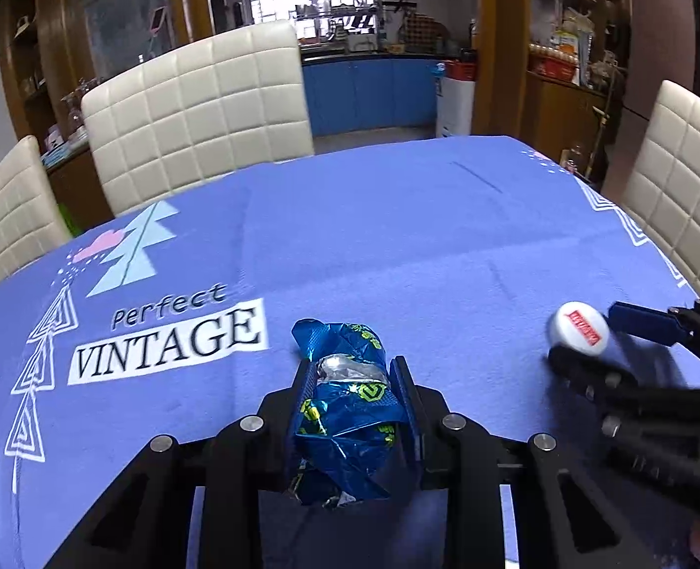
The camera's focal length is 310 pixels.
* **depth of the blue wrapper at column 348, row 413:** 0.086 meters
* **Distance (pixel column 395, row 491, the blue wrapper at column 348, row 413):** 0.052 meters
* **pixel column 291, row 114 distance from lens:** 0.422 meters
